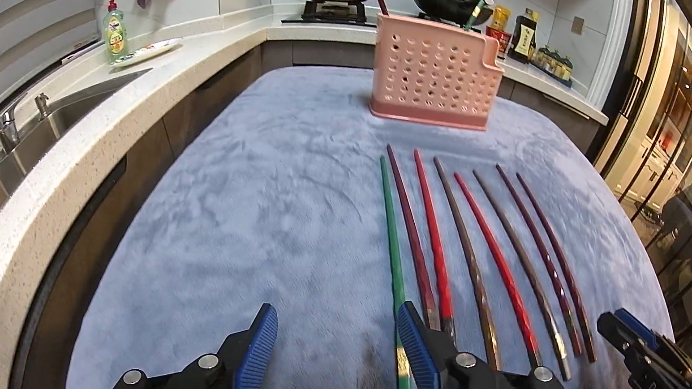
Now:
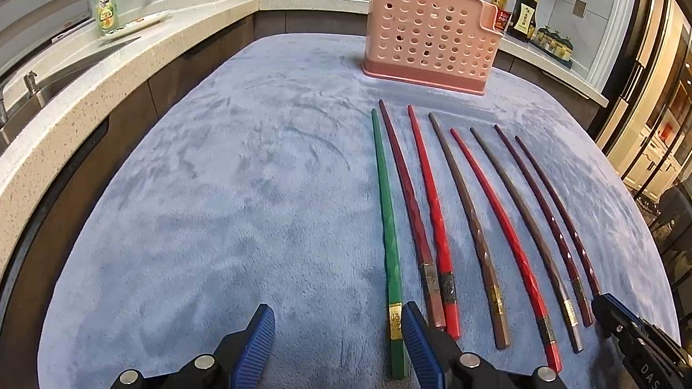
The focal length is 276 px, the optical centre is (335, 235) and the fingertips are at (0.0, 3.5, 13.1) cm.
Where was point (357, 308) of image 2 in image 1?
[369, 350]
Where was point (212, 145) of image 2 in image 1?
[232, 193]
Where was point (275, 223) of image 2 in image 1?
[296, 274]
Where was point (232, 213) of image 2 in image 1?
[256, 264]
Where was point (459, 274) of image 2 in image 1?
[458, 317]
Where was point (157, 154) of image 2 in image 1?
[177, 198]
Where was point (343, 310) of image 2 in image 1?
[358, 352]
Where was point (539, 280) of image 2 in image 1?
[531, 318]
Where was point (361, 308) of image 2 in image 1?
[373, 350]
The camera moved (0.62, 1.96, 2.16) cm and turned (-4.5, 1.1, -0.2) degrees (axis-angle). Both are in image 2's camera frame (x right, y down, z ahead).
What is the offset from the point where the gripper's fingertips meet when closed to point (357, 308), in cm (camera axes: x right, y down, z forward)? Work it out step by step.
Match in image 1: (369, 350)
Lens distortion: too large to triangulate
Depth by eye ≈ 14.1 cm
Right of the camera = (x - centre x) * depth / focal length = (357 - 335) * 14.1 / 276 = 1.1 cm
Down from the camera = (y - centre y) * depth / focal length = (308 - 235) * 14.1 / 276 = 3.7 cm
From the fingertips = (right, down, depth) - fingertips = (1.1, 3.7, 14.1) - (0.0, 3.5, 13.1) = (1.1, 0.2, 1.0) cm
Between the fingers? maybe
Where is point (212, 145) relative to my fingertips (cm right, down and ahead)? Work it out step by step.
Match in image 1: (232, 193)
Lens distortion: too large to triangulate
Depth by eye ≈ 21.3 cm
Right of the camera ≈ -10.6 cm
Down from the camera ≈ -7.7 cm
From the fingertips = (right, down, depth) - fingertips = (-10.6, -7.7, 21.3) - (0.0, 3.5, 13.1) = (-10.6, -11.2, 8.2) cm
Between the fingers? no
